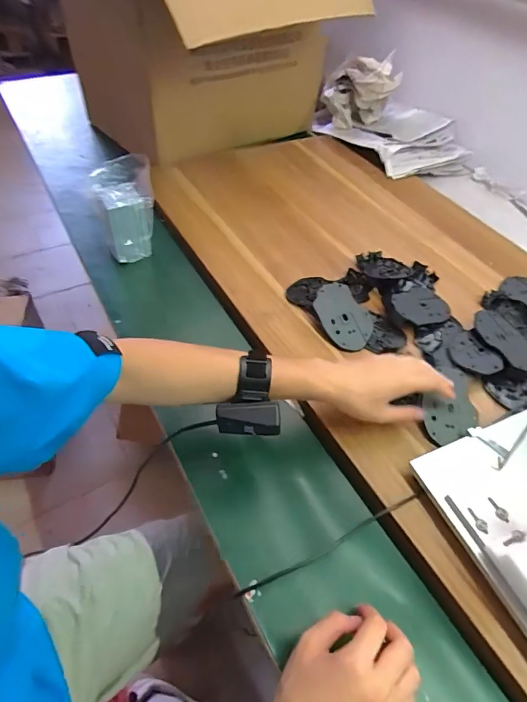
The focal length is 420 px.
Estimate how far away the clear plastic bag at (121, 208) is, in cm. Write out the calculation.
Edge pixels: (115, 158), (139, 261)
True span ≈ 17.7 cm
Span in pixels = √((139 - 115)² + (261 - 158)²) = 106 px
Distance = focal length · true span / span in pixels = 420 · 17.7 / 106 = 70.1 cm
